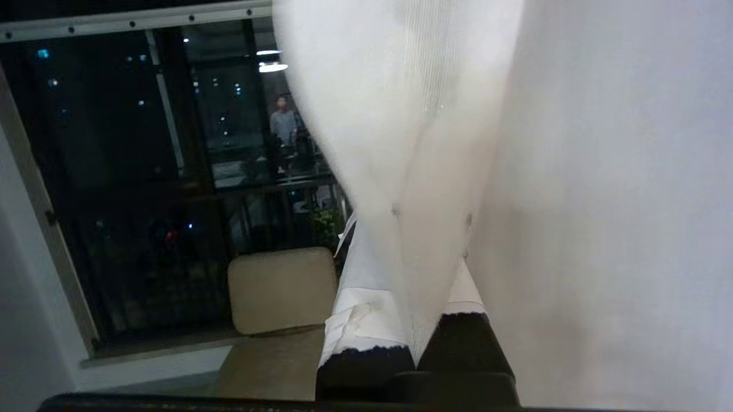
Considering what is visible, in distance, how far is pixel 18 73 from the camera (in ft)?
5.664

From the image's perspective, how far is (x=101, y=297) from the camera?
2.068 meters

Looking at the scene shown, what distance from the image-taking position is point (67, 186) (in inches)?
74.61

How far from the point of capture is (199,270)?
211.8 centimetres

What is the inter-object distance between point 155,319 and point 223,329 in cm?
41.8

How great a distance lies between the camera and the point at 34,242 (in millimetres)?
1846

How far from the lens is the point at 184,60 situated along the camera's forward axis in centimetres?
181.5

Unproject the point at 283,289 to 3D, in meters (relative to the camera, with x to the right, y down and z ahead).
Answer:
(-0.447, 0.422, 1.918)

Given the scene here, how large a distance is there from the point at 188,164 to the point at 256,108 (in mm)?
476

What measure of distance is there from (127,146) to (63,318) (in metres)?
1.012

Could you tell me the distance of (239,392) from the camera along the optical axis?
1.524 meters

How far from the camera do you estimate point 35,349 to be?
6.178 ft

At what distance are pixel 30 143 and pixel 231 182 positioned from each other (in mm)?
975

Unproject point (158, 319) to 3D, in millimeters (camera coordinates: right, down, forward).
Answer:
(-1252, 654, 2164)

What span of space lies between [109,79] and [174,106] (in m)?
0.323

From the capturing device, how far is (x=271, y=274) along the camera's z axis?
1.896m

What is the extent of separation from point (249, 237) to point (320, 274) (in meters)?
0.496

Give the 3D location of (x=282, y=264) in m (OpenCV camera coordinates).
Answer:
(-0.448, 0.284, 1.897)
